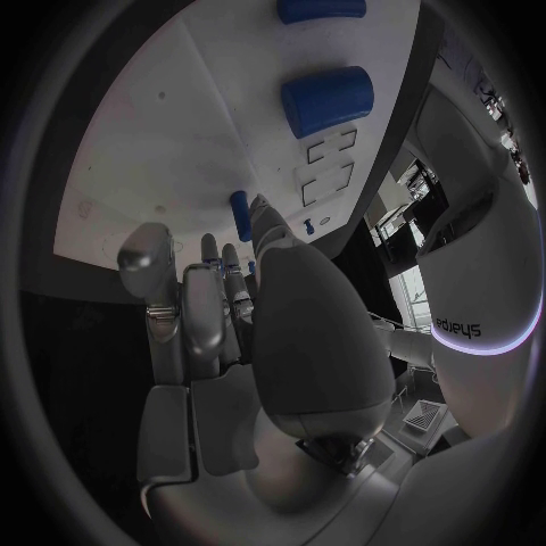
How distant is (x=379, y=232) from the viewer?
131.6 centimetres

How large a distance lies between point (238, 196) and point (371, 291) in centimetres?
154.4

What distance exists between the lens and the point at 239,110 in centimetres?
8.2

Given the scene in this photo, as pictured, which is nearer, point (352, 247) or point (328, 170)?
point (328, 170)

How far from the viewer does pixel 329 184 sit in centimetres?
16.2

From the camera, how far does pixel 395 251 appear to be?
1.305 meters

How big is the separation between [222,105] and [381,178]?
0.306 meters

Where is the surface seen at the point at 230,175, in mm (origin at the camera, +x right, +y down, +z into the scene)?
(-32, -63, 113)

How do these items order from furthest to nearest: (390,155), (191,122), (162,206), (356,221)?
(356,221)
(390,155)
(162,206)
(191,122)

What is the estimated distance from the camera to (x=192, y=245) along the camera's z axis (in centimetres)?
18.9

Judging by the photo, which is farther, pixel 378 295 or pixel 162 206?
pixel 378 295

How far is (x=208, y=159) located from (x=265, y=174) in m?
0.066

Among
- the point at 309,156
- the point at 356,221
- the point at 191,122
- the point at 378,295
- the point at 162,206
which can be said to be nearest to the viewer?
the point at 191,122

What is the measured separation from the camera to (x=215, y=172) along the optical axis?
104 millimetres

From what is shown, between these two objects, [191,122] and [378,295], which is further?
[378,295]

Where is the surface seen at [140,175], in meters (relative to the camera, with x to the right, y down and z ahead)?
(-0.086, -0.052, 0.074)

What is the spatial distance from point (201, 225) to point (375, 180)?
302mm

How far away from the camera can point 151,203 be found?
0.314ft

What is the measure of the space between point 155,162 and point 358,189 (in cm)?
29.0

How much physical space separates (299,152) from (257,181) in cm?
5.0

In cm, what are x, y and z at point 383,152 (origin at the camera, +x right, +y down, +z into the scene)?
(17.2, -14.3, 16.5)

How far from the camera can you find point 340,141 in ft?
0.390

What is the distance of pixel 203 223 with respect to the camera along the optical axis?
0.146 meters
